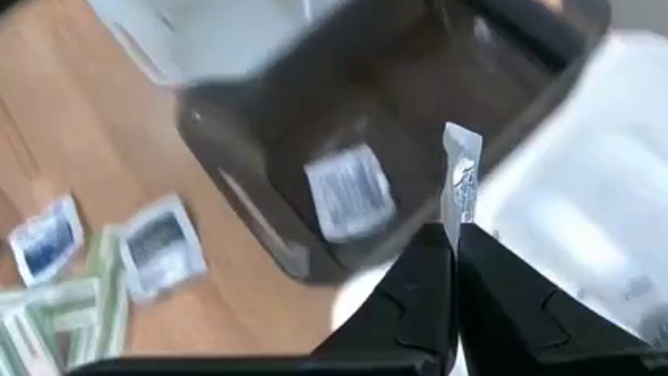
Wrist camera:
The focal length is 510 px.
How much is the width of the small white packet near (161,244)?
Approx. 4.9 centimeters

Could you estimate how far the small white packet near (161,244) is from the camera?
Approx. 31.7 centimeters

